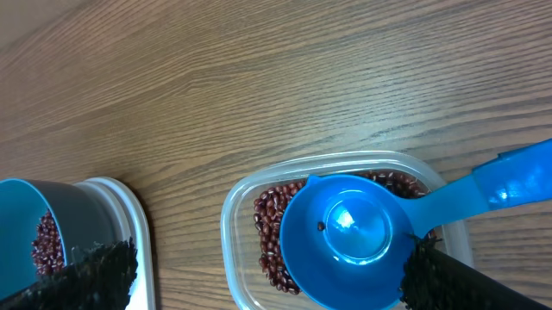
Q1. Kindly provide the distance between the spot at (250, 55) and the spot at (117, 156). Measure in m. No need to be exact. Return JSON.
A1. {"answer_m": 0.22}

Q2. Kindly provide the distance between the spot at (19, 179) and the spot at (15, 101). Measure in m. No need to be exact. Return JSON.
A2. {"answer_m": 0.30}

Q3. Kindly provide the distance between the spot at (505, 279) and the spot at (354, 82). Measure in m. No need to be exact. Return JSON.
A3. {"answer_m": 0.19}

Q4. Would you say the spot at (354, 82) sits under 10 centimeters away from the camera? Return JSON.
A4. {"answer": false}

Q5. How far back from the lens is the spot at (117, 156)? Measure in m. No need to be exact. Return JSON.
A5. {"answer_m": 0.36}

